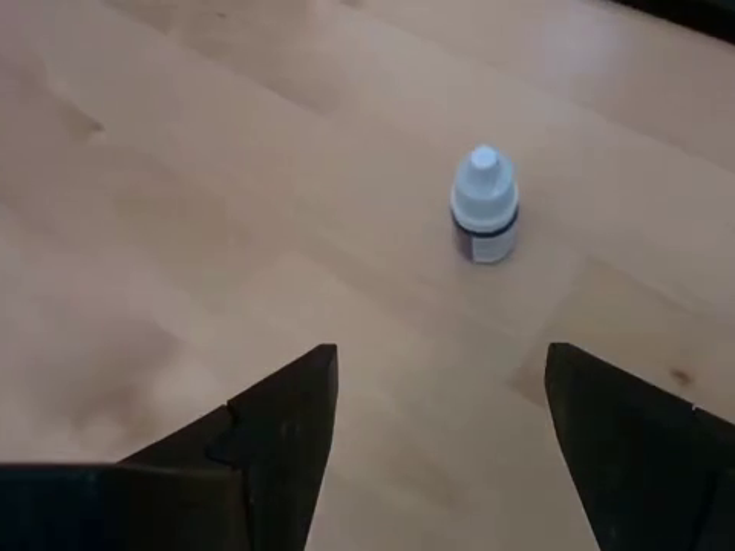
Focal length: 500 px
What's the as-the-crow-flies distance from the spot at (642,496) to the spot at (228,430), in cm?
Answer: 5.9
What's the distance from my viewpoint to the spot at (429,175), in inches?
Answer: 6.7
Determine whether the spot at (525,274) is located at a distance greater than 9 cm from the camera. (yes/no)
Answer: yes
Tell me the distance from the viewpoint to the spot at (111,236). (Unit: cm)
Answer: 19.3
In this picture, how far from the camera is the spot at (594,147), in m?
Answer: 0.161
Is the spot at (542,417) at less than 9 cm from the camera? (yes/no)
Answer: no
